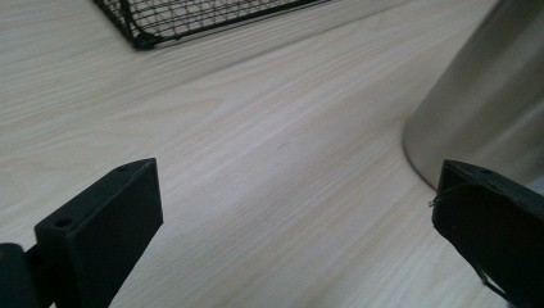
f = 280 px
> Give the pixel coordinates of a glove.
I can't find the glove in this picture.
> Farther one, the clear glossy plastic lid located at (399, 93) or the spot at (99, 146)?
I can't tell, because I don't see any clear glossy plastic lid.
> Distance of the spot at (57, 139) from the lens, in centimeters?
Roughly 17 centimeters
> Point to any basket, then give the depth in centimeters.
(159, 21), 25 centimeters
